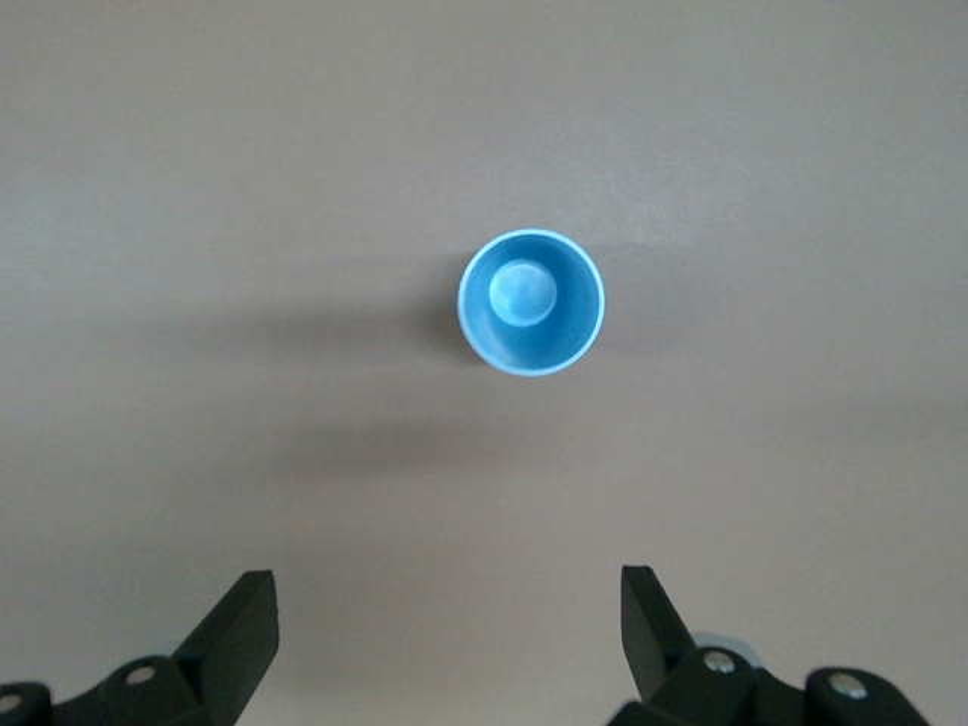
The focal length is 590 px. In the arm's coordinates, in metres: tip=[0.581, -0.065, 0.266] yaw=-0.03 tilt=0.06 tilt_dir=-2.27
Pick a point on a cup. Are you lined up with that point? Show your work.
Cup: pixel (534, 300)
Where the gripper would land: (481, 389)
Offset right in the picture ≈ 0.039 m
Offset up in the picture ≈ 0.064 m
Picture right, in the arm's axes = (cos(yaw), sin(yaw)) = (cos(-0.03), sin(-0.03)) = (1.000, -0.030)
Picture up, in the arm's axes = (-sin(yaw), cos(yaw)) = (0.030, 1.000)
Move = offset right · picture right + offset up · picture up = 0.039 · (1.000, -0.030) + 0.064 · (0.030, 1.000) = (0.041, 0.063) m
Target = tip + move = (0.581, -0.065) + (0.041, 0.063) = (0.622, -0.002) m
Distance to move = √(0.041² + 0.063²) = 0.075 m
Lined up (within 0.02 m)? 0.075 ≥ 0.02, so no
